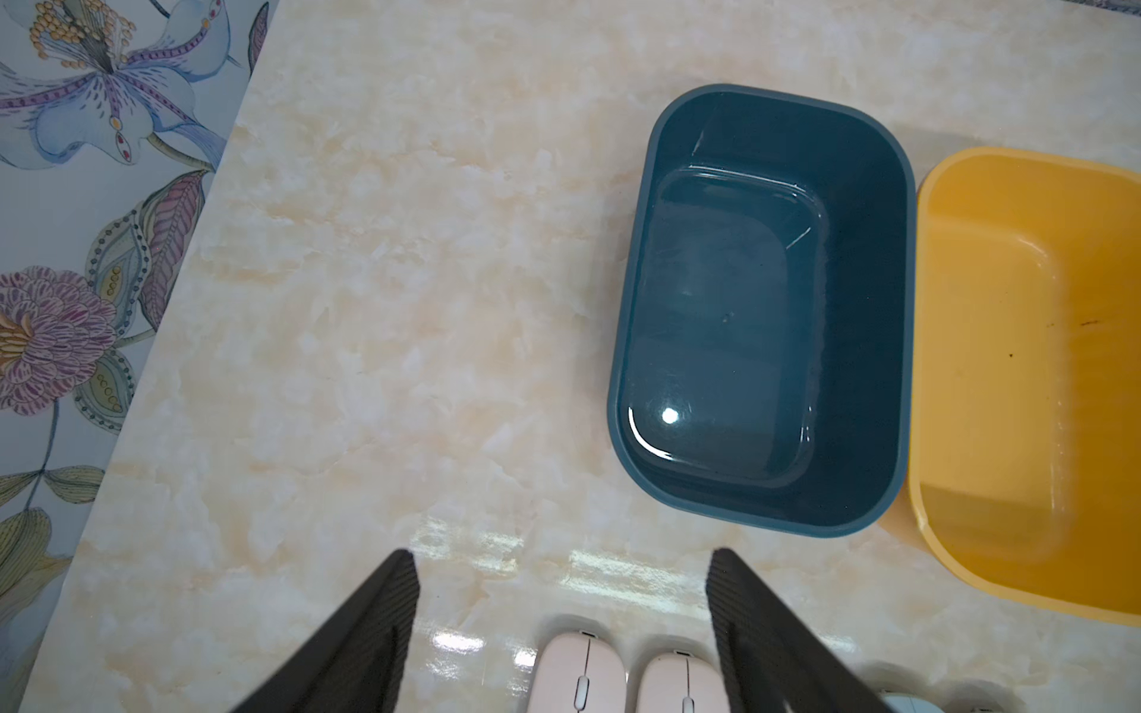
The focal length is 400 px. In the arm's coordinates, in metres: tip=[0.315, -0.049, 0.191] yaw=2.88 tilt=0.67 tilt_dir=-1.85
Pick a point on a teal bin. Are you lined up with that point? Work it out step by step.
Teal bin: pixel (758, 407)
Spot straight below the gripper: (562, 482)
Gap right in the picture ≈ 0.136 m
Gap up in the picture ≈ 0.048 m
Picture right, in the arm's axes = (cos(yaw), sin(yaw)) = (cos(2.88), sin(2.88)) = (-0.966, 0.259)
Picture up, in the arm's axes = (-sin(yaw), cos(yaw)) = (-0.259, -0.966)
Move = gap right × picture right + gap up × picture up = 0.136 × (-0.966, 0.259) + 0.048 × (-0.259, -0.966) = (-0.144, -0.011) m
Target = tip + move = (0.315, -0.049) + (-0.144, -0.011) = (0.171, -0.060) m
Length of the move = √((-0.144)² + (-0.011)²) = 0.144 m
Lined up (within 0.02 m)? 0.144 ≥ 0.02, so no
